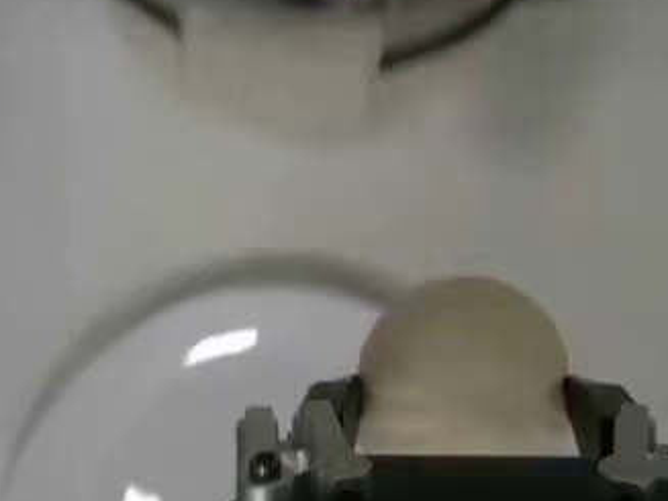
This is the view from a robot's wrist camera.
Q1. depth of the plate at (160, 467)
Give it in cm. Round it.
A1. The plate at (160, 467) sits about 45 centimetres away.

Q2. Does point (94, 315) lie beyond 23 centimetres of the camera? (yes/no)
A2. Yes

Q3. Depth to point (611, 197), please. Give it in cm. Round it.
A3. About 50 centimetres.

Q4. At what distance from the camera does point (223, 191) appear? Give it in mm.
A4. 478 millimetres.

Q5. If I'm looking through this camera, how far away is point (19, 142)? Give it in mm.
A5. The depth is 473 millimetres.

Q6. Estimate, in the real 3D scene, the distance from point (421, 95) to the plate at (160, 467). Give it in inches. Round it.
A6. They're about 12 inches apart.

